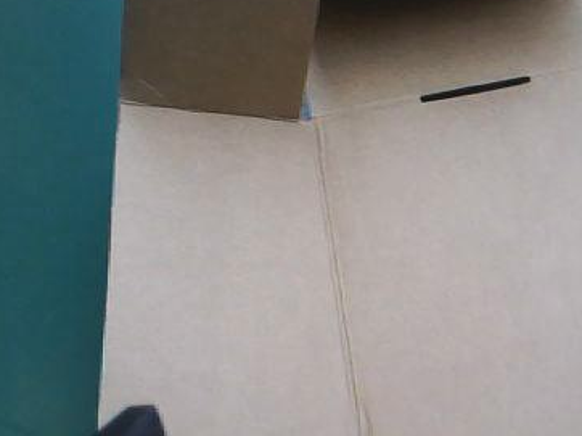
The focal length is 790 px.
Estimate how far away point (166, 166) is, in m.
0.420
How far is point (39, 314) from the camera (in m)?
0.376
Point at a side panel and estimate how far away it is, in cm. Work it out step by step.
Pixel: (232, 382)
Edges: (104, 409), (344, 376)
Size in pixels = sqrt((344 - 104)^2 + (409 - 376)^2) = 242 px
Actual size ≈ 10.3 cm
Distance = focal length * actual size / size in pixels = 790 * 10.3 / 242 = 33.6 cm
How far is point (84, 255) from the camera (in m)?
0.394
